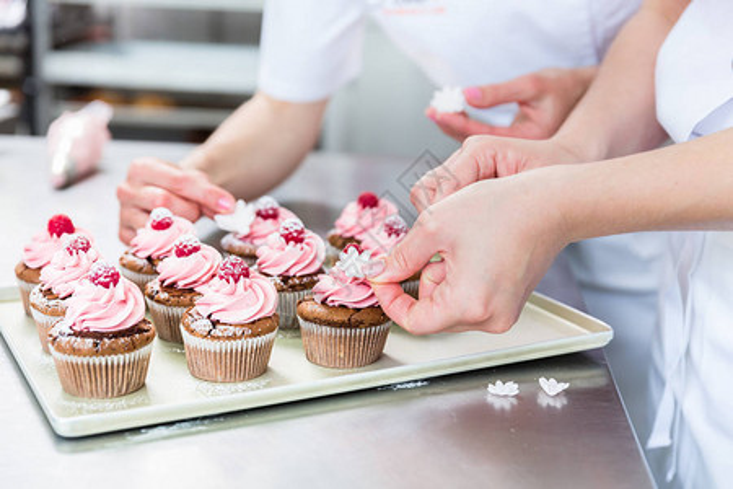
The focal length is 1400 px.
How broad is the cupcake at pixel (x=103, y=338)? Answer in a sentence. It's about 6.6 cm across.
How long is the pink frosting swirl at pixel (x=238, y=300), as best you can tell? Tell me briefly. Somewhere around 5.5 cm.
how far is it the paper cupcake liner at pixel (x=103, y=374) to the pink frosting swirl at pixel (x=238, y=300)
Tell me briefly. Roughly 11.9 cm.
